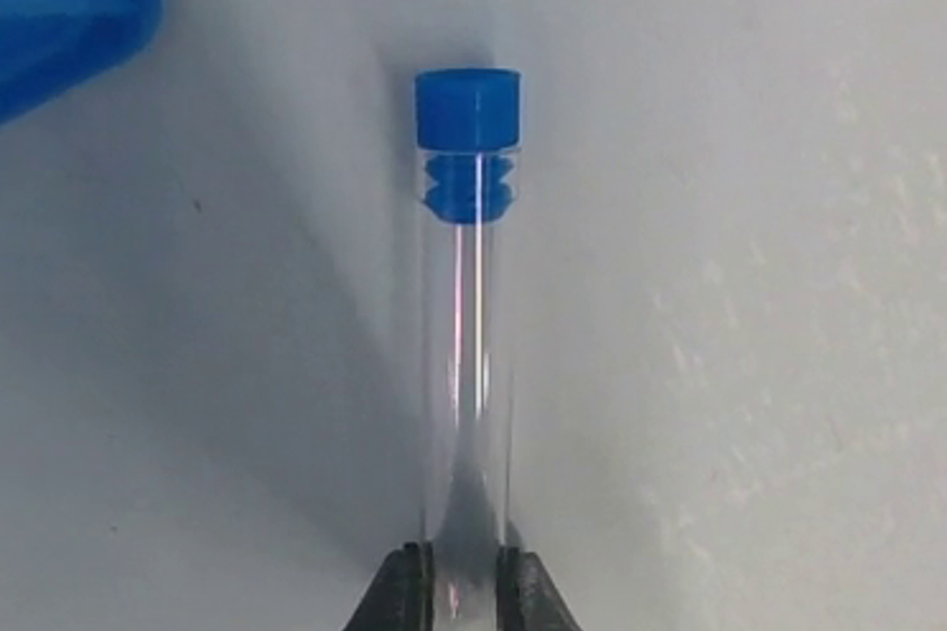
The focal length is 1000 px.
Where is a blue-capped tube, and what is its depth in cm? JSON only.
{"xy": [464, 105], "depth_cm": 11.5}
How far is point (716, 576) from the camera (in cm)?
14.9
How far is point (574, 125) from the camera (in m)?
0.123
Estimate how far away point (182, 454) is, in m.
0.142
